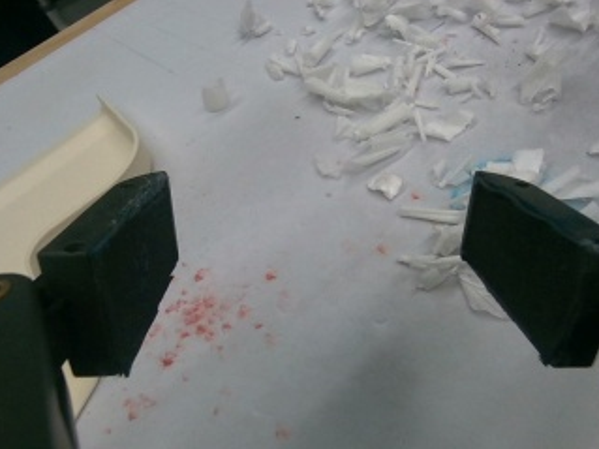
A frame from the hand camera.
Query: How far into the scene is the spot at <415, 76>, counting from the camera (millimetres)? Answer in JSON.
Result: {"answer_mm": 215}
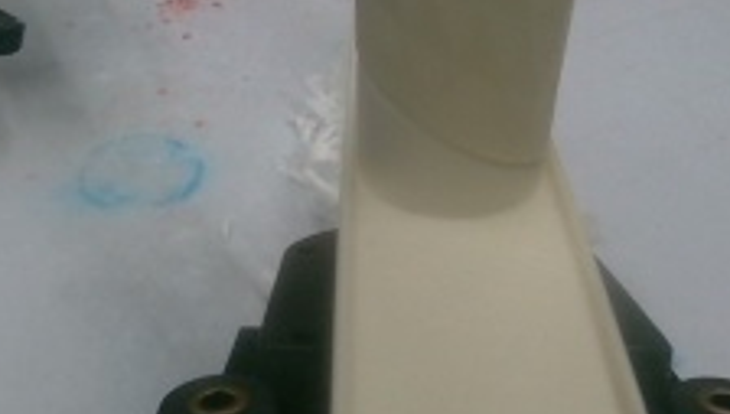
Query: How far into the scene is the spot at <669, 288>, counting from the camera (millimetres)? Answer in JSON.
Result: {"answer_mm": 257}
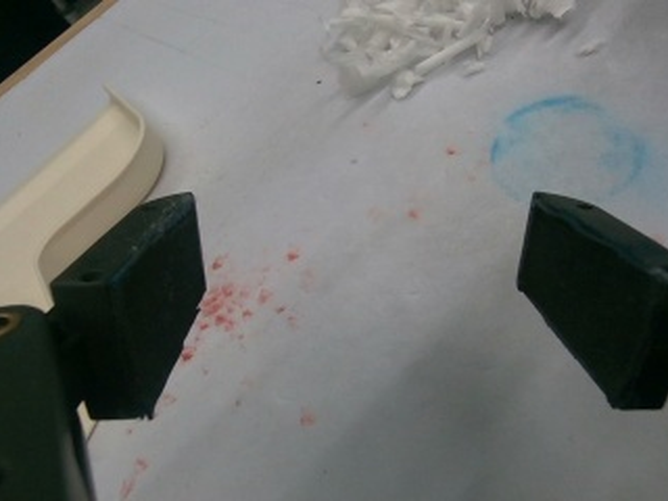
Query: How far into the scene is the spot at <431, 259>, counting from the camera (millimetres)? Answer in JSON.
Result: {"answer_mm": 145}
